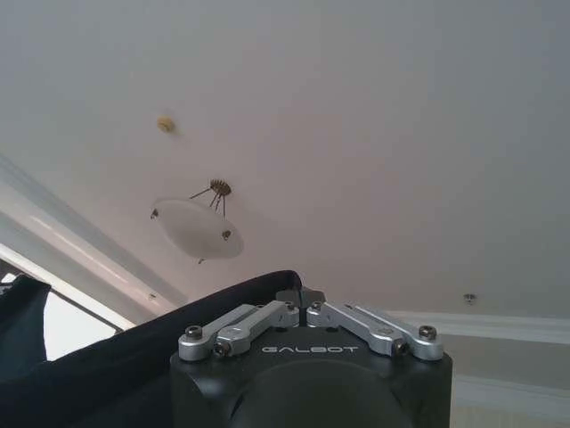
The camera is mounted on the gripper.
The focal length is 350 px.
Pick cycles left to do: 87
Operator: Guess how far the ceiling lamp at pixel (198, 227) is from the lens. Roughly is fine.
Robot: 6 ft
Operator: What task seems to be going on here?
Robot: No clear task is visible; the gripper is just pointing up toward the ceiling.
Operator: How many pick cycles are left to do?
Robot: There are 87 pick cycles left to do.
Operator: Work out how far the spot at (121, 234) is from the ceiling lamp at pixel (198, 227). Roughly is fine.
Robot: 6 ft
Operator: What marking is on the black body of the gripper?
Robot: The word GALBOT
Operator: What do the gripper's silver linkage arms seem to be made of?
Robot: They seem to be made of metal.
